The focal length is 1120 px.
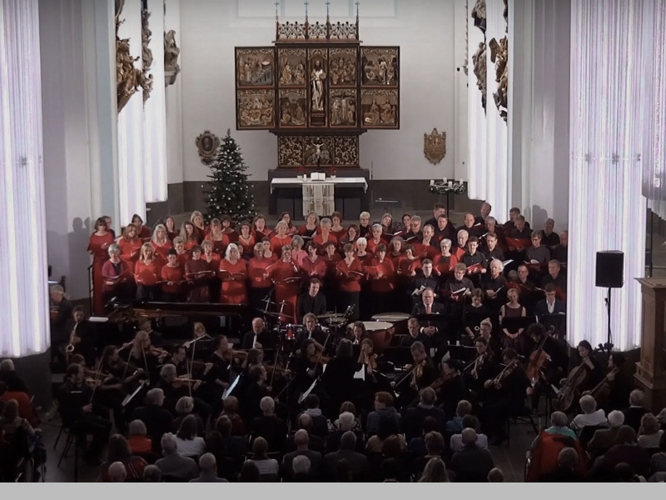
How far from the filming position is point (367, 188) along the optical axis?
93.0 feet

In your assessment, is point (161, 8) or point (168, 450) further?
point (161, 8)

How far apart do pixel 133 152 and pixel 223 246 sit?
662 centimetres

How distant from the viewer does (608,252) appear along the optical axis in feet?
41.6

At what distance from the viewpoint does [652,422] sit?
390 inches

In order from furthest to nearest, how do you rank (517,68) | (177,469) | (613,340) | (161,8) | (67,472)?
(161,8)
(517,68)
(613,340)
(67,472)
(177,469)

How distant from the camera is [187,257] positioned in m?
16.2

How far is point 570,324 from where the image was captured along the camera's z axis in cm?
1381

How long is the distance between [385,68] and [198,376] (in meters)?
16.5

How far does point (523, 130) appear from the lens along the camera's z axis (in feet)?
67.1

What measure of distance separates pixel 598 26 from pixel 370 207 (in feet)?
52.0

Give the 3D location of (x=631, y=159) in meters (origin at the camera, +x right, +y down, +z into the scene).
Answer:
(3.59, -1.09, 13.39)

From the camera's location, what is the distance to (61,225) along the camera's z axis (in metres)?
17.3

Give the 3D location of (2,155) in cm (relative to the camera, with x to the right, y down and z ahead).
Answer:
(-369, -105, 1243)

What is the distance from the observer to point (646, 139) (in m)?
13.3

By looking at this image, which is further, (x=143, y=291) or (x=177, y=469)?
(x=143, y=291)

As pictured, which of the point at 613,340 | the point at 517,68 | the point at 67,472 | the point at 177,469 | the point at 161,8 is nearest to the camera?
the point at 177,469

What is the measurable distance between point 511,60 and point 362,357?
396 inches

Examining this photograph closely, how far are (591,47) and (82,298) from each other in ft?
28.7

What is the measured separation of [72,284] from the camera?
17669 mm

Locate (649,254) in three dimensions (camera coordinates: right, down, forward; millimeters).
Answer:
(4097, 59, 14410)

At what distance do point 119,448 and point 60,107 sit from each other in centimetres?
850

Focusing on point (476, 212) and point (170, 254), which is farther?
point (476, 212)
